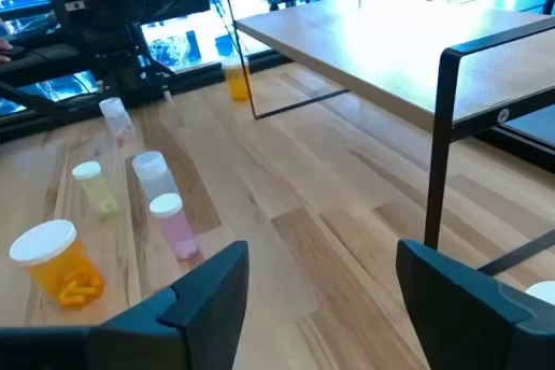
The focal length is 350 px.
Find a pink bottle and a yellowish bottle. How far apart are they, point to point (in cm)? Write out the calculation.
Pink bottle: at (167, 211), depth ~ 28.8 cm
Yellowish bottle: at (88, 175), depth ~ 36.1 cm
Offset across the image ~ 11.5 cm
Depth offset = 36.1 - 28.8 = 7.3 cm
Total distance = sqrt(offset across the image**2 + depth offset**2) = sqrt(11.5**2 + 7.3**2) = 13.6 cm
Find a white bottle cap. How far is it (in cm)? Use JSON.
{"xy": [43, 242], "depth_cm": 26.5}
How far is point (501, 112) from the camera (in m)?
0.18
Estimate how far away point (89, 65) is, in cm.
65.9
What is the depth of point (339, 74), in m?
0.25
